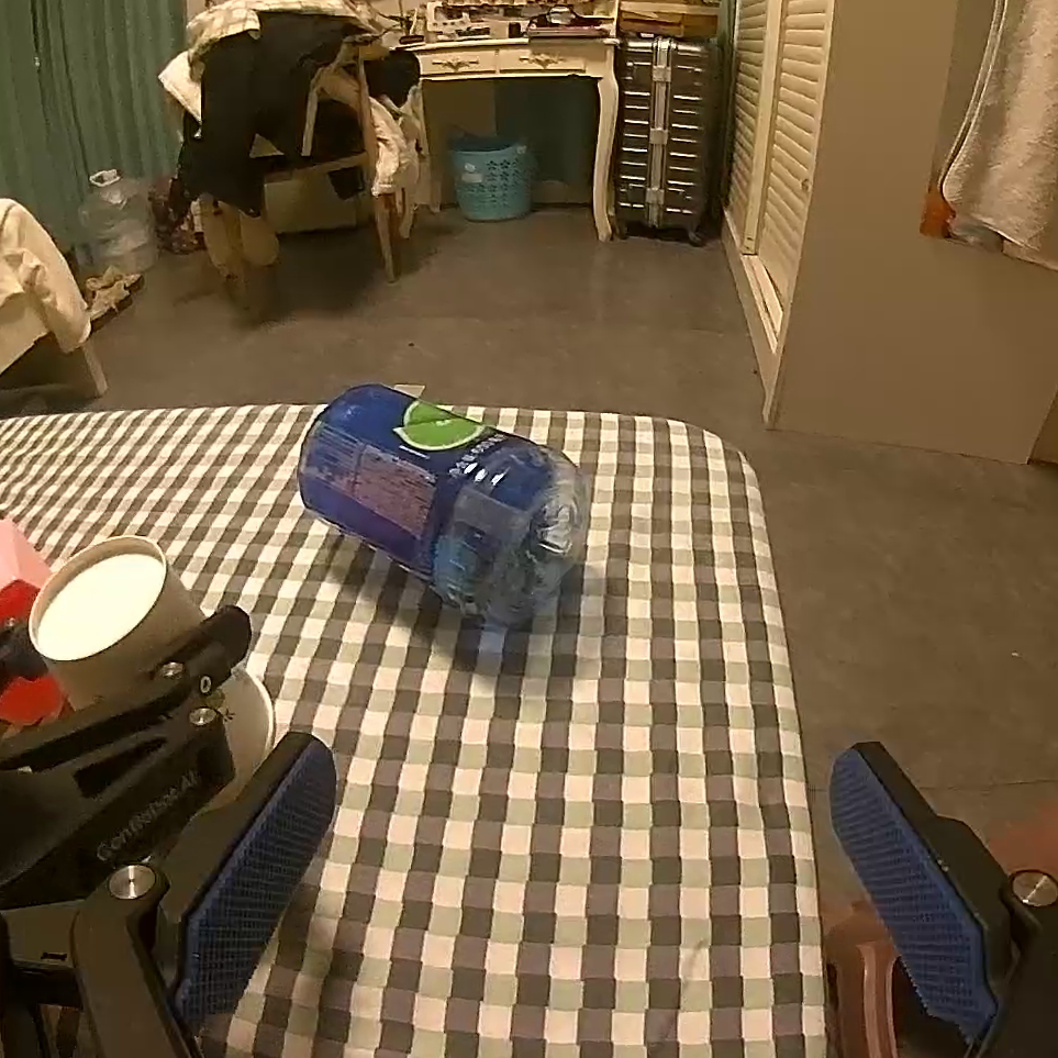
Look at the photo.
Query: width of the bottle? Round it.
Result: 0.06 m.
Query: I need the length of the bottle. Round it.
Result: 0.12 m.
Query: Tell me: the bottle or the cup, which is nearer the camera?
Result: The cup.
